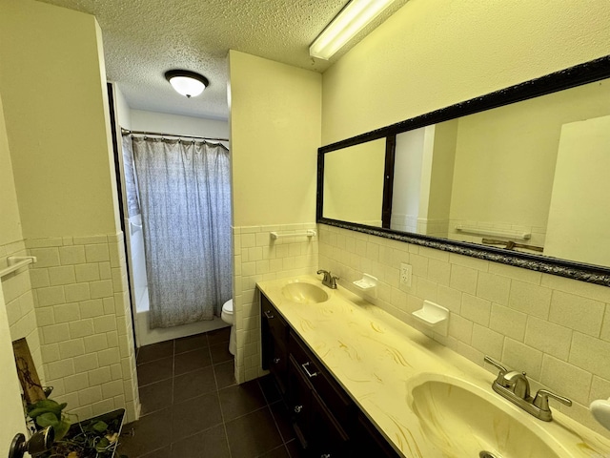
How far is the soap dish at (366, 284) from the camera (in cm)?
153.2
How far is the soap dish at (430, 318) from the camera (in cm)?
113.5
